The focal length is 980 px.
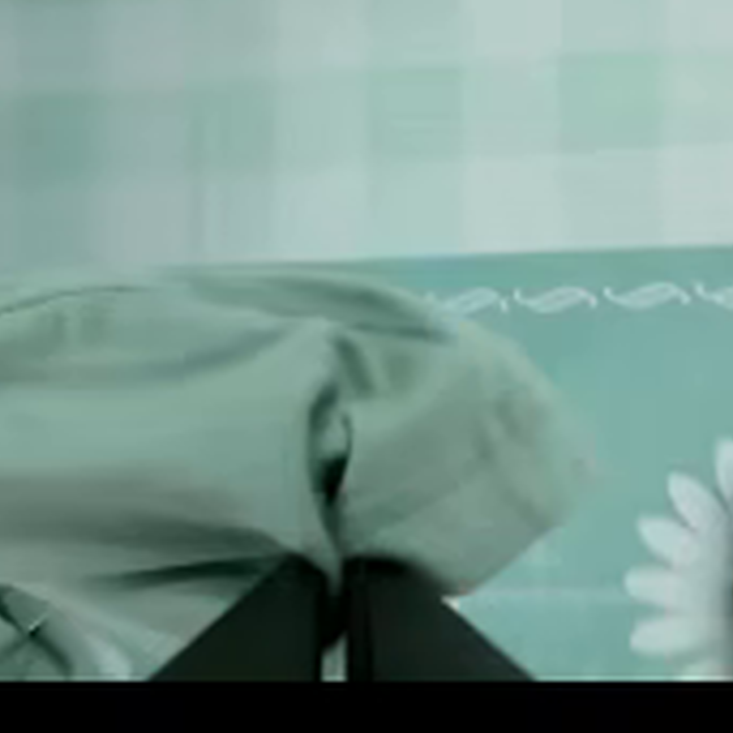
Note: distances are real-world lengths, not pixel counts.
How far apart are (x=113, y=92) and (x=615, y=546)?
295 millimetres

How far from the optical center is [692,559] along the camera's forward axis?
0.39m

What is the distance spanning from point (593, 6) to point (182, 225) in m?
0.20

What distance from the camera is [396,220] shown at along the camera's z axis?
1.386 feet

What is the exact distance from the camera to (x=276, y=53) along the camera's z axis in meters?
0.44

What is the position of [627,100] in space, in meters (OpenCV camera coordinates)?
(0.108, -0.111, 0.414)

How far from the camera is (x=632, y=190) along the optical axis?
1.347ft

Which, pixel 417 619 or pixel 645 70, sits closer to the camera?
pixel 417 619

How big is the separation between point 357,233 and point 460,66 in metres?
0.08

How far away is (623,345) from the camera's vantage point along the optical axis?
405mm

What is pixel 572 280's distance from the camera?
0.41 m

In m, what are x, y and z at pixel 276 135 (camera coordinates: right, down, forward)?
(-0.040, -0.102, 0.434)

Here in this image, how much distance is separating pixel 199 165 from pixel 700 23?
21.9 centimetres

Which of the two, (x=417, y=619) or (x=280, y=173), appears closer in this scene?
(x=417, y=619)

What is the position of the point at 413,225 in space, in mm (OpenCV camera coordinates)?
(20, -60, 421)

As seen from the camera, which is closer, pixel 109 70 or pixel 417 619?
pixel 417 619

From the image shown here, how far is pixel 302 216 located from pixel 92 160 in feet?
0.33

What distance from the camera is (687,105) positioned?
0.41 m

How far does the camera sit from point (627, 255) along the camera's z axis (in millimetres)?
408

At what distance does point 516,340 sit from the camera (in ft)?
1.35

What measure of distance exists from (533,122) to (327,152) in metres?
0.09
